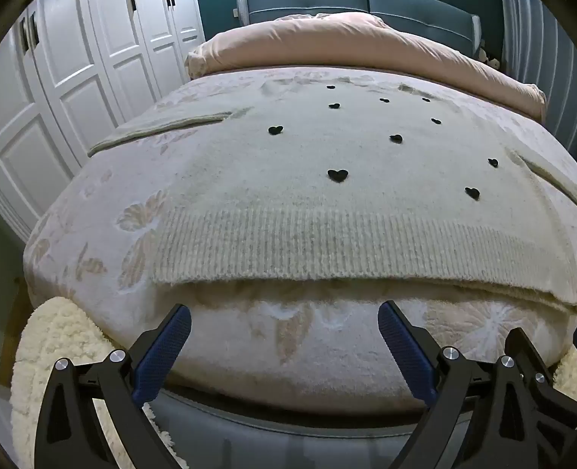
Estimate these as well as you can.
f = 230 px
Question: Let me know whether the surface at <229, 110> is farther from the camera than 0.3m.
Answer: Yes

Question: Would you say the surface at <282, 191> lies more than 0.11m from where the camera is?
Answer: Yes

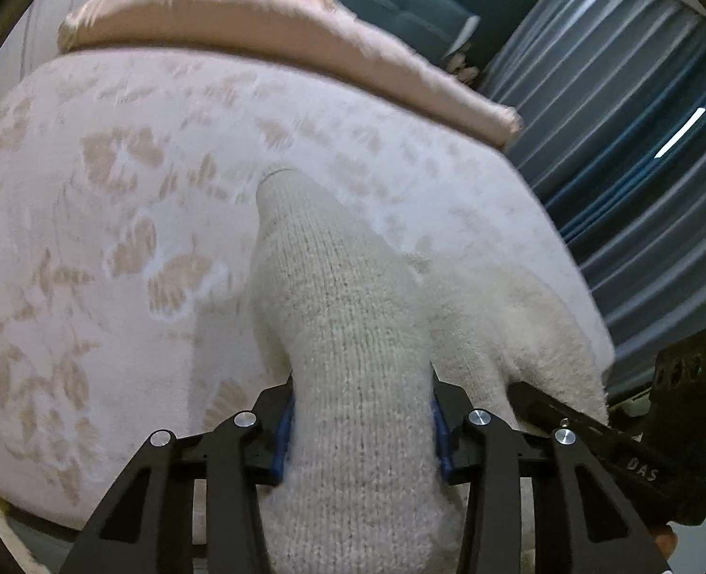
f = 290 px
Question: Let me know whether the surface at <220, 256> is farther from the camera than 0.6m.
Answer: No

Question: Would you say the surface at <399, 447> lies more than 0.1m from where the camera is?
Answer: No

